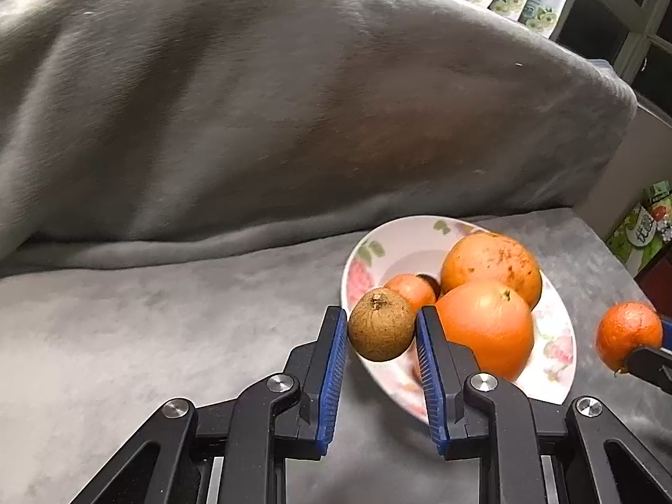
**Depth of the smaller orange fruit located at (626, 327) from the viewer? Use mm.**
Roughly 144 millimetres.

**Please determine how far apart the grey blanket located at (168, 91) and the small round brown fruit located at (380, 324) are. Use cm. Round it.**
I get 16 centimetres.

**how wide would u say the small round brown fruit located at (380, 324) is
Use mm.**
About 28 millimetres.

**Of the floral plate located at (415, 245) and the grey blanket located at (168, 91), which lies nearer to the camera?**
Pretty sure it's the grey blanket.

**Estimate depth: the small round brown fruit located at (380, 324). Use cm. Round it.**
I'd say 13 centimetres.

